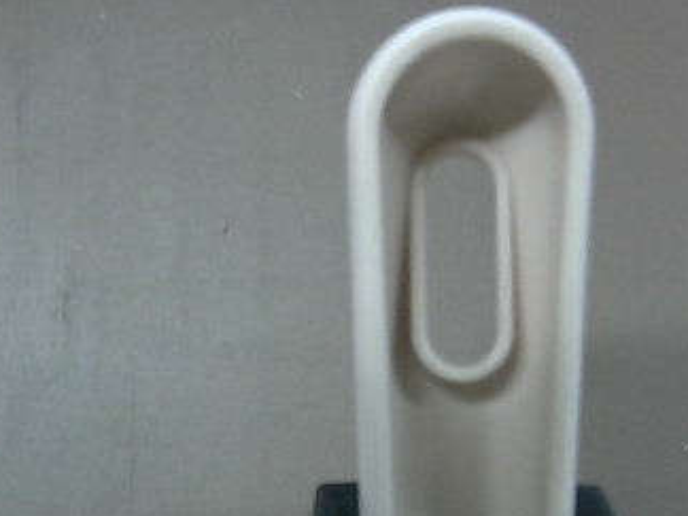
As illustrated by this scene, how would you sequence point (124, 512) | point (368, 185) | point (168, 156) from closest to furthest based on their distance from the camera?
point (368, 185), point (124, 512), point (168, 156)

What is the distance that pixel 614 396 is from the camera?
23.0 centimetres

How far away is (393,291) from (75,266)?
0.123 m

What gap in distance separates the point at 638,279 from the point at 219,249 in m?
0.103

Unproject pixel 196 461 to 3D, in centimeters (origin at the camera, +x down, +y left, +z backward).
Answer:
(4.8, 3.5, -23.2)

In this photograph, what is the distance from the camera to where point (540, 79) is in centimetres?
14.4

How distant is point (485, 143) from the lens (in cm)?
16.0

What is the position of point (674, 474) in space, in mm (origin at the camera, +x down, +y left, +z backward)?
(51, -77, -225)

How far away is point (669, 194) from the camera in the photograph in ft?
0.795

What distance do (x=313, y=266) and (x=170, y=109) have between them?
0.181 feet

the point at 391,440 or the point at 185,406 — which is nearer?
the point at 391,440

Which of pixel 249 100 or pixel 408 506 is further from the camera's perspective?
pixel 249 100

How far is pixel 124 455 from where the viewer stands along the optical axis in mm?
233

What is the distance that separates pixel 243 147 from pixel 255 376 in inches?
2.30

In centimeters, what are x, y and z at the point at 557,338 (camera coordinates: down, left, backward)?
(1.2, -3.2, -14.6)

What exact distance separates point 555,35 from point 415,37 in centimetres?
13.1

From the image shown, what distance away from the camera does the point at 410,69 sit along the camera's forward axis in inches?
5.43

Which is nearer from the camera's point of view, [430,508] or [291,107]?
[430,508]

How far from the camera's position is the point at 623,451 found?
0.227m

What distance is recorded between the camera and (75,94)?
10.12 inches

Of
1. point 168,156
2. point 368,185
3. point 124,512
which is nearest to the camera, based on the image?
point 368,185

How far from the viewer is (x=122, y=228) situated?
0.812ft
